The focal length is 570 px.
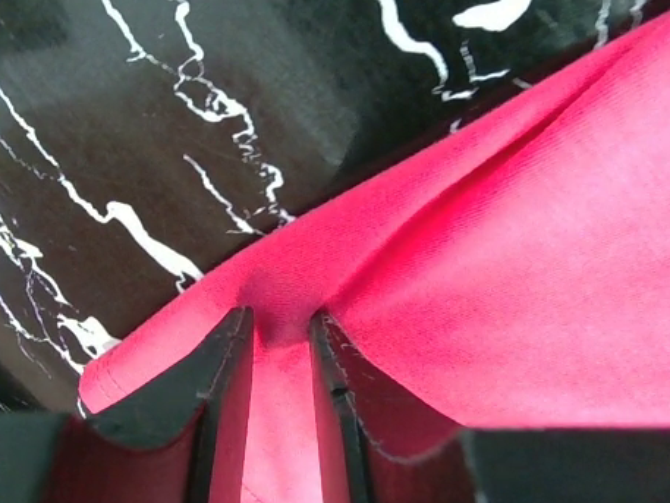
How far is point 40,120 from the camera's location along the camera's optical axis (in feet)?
0.487

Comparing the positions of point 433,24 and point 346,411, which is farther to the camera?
point 433,24

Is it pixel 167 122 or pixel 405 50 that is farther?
pixel 167 122

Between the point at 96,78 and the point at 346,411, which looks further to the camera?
the point at 96,78

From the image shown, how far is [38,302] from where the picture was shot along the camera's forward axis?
0.629ft

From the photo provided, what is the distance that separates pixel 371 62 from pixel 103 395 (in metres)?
0.150

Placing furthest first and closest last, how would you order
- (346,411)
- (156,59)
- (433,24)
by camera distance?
(156,59) → (433,24) → (346,411)

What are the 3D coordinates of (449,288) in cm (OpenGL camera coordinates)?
(2.4, -0.8, -12.6)

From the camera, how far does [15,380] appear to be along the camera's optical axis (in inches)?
8.87

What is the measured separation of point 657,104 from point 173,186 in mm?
106

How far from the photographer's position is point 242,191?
139 millimetres

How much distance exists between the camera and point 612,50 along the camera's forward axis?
0.097 meters

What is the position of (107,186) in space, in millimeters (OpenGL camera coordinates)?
(-63, 18, -153)

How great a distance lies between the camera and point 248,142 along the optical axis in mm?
131

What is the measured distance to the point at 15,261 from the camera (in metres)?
0.184

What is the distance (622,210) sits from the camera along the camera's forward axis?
0.350 feet

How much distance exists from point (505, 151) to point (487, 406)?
2.60 inches

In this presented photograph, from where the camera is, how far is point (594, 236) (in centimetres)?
11.1

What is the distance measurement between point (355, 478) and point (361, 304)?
0.069 m

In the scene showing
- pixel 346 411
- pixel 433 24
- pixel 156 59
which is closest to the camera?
pixel 346 411

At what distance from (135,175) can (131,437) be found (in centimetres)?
9.4

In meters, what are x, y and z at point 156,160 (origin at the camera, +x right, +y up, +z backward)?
(-0.046, 0.023, -0.142)
